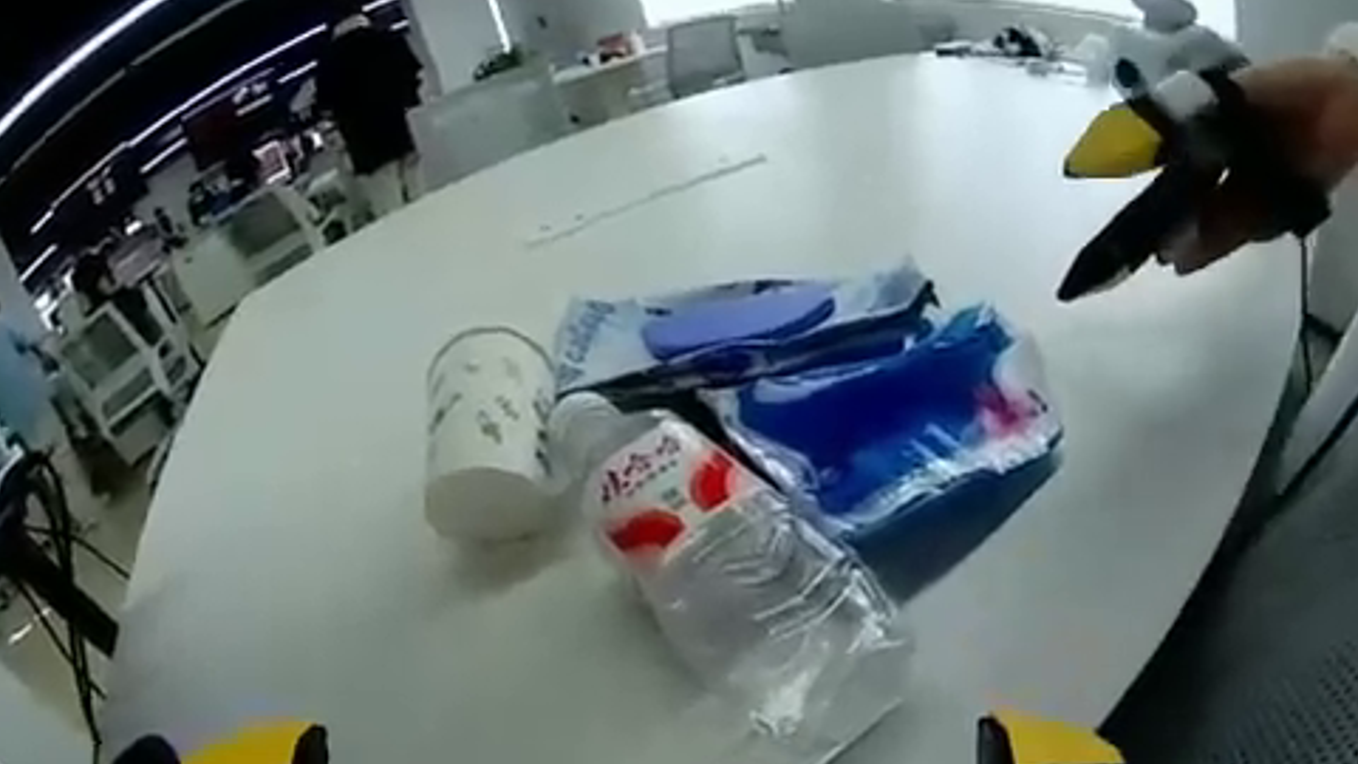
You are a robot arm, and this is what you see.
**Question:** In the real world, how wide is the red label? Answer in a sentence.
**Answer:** The width of the red label is 4.4 cm.

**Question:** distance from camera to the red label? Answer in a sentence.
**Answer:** The red label has a depth from the camera of 18.5 cm.

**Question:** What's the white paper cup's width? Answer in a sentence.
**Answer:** The real width of the white paper cup is roughly 5.2 cm.

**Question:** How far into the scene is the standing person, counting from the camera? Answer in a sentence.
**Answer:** The z-distance from the camera to the standing person is 199.2 cm.

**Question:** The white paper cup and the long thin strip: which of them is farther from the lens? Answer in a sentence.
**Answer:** From the camera's viewpoint, the farther of the white paper cup and the long thin strip is the long thin strip.

